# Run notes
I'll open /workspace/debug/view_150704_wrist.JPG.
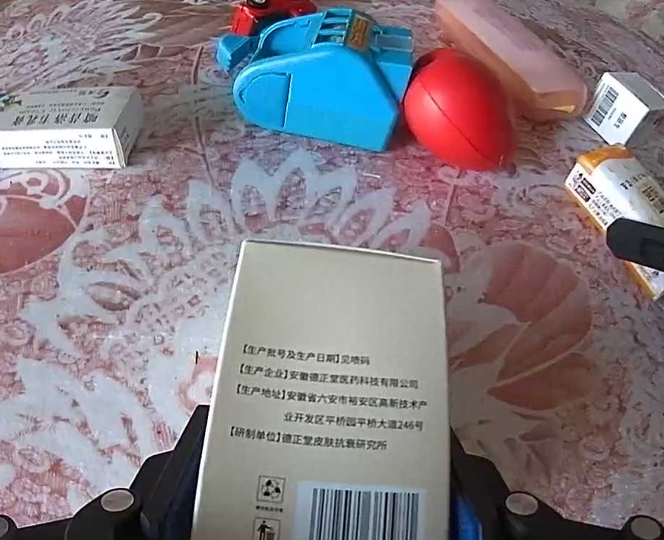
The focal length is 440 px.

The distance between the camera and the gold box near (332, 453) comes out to 7 centimetres.
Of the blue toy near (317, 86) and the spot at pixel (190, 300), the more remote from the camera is the blue toy near (317, 86).
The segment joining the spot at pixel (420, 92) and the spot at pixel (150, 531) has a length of 18 centimetres.
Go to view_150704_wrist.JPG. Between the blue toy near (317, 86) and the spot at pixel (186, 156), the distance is 7 centimetres.
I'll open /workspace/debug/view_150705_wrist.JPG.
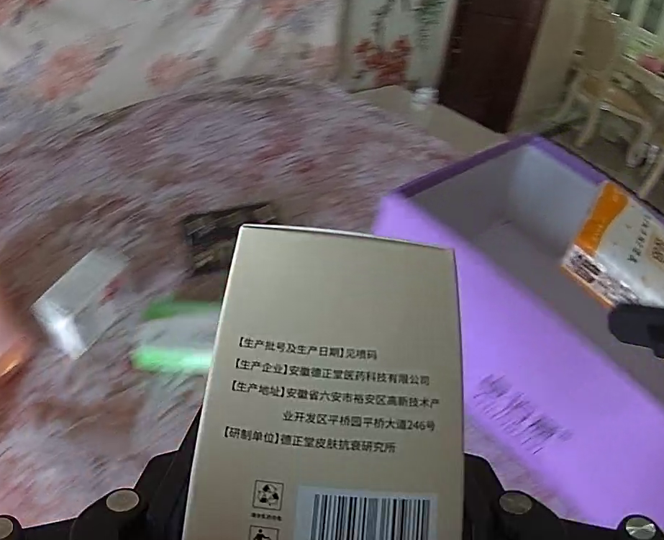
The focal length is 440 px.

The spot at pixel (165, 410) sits 27 centimetres from the camera.
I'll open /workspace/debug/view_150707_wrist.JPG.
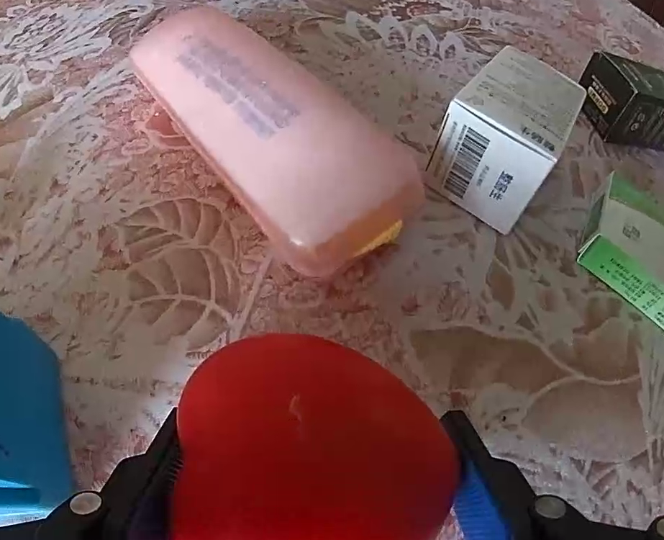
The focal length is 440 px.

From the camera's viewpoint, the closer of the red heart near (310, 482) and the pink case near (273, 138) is the red heart.
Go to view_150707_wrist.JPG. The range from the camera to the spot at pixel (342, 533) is 7 centimetres.
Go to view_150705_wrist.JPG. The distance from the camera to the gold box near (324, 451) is 7 centimetres.
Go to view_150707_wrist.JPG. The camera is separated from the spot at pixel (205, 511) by 7 centimetres.
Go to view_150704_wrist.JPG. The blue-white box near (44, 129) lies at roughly 16 centimetres from the camera.
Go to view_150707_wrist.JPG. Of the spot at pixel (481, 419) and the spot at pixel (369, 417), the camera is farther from the spot at pixel (481, 419).
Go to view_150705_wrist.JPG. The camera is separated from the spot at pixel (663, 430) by 18 centimetres.
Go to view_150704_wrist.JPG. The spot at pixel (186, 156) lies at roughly 19 centimetres from the camera.
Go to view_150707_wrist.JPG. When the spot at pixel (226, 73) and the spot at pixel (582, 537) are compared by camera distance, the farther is the spot at pixel (226, 73).
